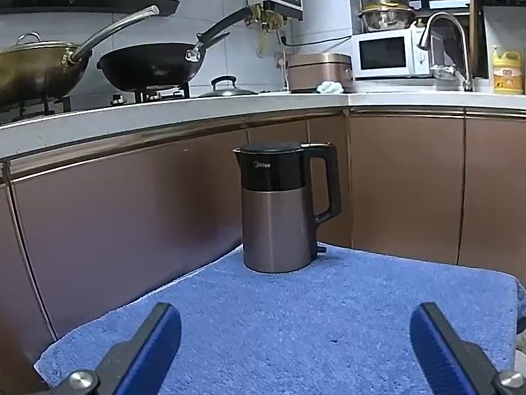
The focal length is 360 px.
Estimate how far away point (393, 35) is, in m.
1.612
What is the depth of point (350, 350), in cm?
44.5
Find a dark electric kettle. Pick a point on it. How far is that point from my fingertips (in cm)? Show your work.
Where the fingertips would meet: at (295, 301), depth ≈ 13.1 cm
Dark electric kettle: at (279, 220), depth ≈ 67.4 cm
Ahead = object depth - fingertip depth = 67.4 - 13.1 = 54.3 cm
Right of the fingertips ≈ -3.1 cm
Down from the fingertips ≈ -1.3 cm
Distance = √(ahead² + right² + down²) = √(54.3² + (-3.1)² + (-1.3)²) = 54.4 cm
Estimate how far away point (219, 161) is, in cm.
77.5
